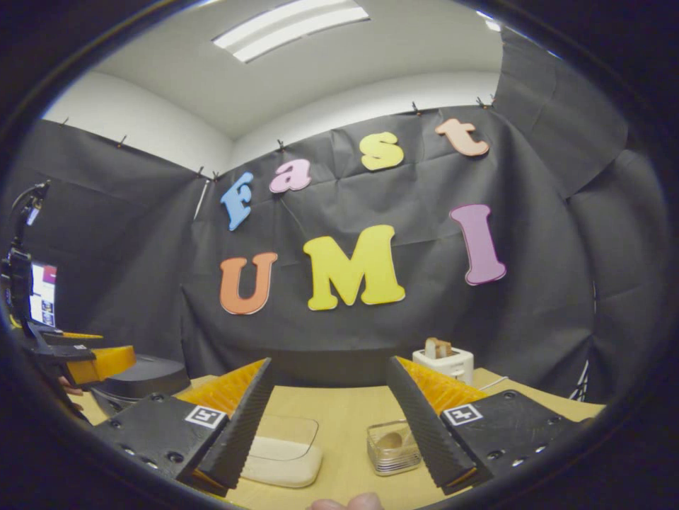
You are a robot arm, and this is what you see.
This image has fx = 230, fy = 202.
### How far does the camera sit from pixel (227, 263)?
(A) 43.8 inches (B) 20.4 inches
A

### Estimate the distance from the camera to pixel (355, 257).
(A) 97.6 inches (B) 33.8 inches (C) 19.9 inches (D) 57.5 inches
B

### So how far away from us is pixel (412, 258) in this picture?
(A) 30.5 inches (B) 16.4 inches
A

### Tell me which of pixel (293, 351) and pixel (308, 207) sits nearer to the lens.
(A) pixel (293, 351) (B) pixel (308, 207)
A

